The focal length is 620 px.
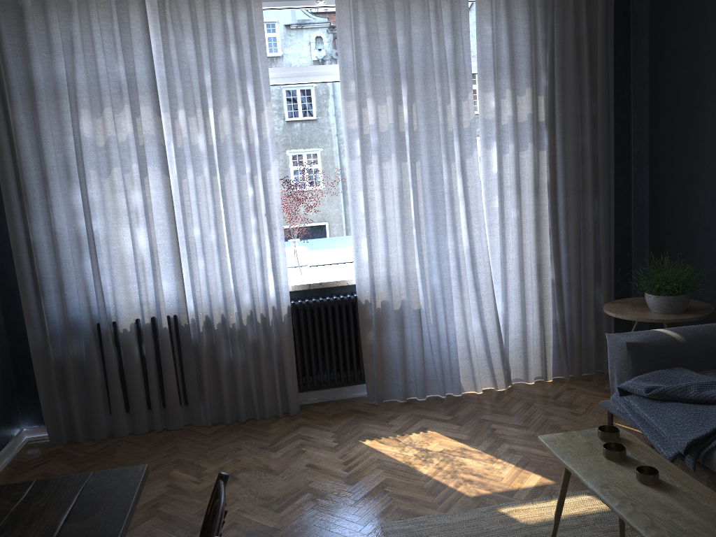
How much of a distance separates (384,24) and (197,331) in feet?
7.32

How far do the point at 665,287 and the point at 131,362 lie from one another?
127 inches

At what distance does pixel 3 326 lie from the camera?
12.8 ft

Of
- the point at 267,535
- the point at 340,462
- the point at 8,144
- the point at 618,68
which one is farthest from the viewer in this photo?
the point at 618,68

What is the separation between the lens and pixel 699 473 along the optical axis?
2942 mm

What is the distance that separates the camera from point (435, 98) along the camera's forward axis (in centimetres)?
388

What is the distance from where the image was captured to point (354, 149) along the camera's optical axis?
389cm

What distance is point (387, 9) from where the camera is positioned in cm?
380

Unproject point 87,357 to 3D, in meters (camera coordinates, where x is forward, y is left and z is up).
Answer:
(3.82, 1.66, -0.49)

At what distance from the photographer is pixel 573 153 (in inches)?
161

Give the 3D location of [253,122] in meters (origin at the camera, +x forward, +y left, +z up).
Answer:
(3.80, 0.64, 0.96)

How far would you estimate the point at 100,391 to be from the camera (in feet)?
12.7

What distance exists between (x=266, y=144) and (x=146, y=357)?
1.53 meters

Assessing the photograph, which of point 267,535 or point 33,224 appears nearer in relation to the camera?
point 267,535

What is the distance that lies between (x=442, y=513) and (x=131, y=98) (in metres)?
2.84

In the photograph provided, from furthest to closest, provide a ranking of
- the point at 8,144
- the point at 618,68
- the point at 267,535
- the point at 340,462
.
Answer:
the point at 618,68, the point at 8,144, the point at 340,462, the point at 267,535

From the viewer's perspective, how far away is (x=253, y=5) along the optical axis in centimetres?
366

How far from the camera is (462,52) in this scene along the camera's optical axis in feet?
12.7

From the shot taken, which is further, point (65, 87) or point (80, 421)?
point (80, 421)

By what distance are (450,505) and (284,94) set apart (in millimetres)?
2779

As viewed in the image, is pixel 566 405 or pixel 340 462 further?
pixel 566 405

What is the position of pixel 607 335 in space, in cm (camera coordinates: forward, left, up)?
(328, -132, -30)

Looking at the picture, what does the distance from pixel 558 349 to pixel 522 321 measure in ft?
1.14
